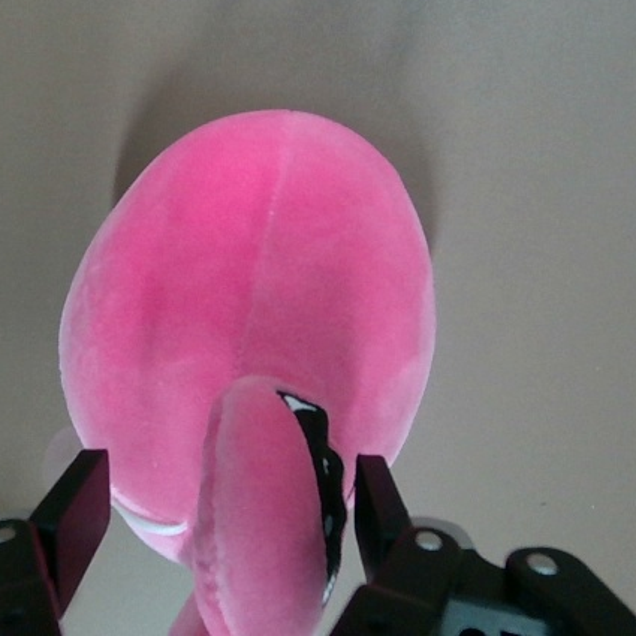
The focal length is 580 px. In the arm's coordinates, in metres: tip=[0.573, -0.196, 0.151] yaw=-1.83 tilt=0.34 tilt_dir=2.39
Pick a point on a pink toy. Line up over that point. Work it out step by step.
Pink toy: pixel (250, 294)
Spot straight below the gripper: (293, 295)
Gap right in the image ≈ 0.002 m
Gap up in the image ≈ 0.053 m
Image right, in the arm's axes = (cos(yaw), sin(yaw)) = (cos(-1.83), sin(-1.83)) = (-0.256, -0.967)
Image up, in the arm's axes = (-sin(yaw), cos(yaw)) = (0.967, -0.256)
Move = gap right × image right + gap up × image up = 0.002 × (-0.256, -0.967) + 0.053 × (0.967, -0.256) = (0.051, -0.016) m
Target = tip + move = (0.573, -0.196) + (0.051, -0.016) = (0.624, -0.212) m
Length of the move = √(0.051² + (-0.016)²) = 0.053 m
Lined up to begin with (within 0.02 m)? 0.053 ≥ 0.02, so no
